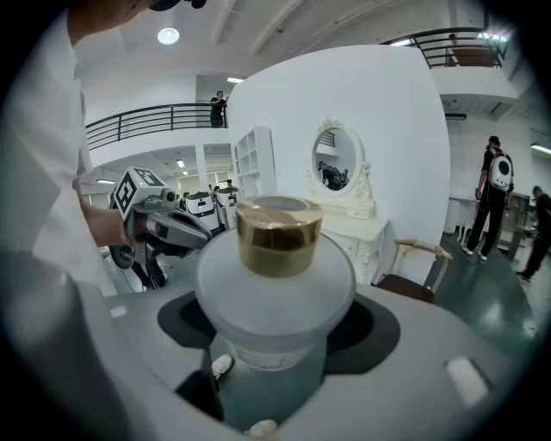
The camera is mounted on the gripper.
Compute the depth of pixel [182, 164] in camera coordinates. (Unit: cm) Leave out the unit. 409.2
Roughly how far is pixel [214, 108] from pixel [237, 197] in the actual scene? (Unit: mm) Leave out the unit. 3418
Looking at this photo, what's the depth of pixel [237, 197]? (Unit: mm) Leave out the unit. 2981
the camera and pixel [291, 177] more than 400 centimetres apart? No
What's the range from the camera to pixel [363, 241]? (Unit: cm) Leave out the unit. 65.7
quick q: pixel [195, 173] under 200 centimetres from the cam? No
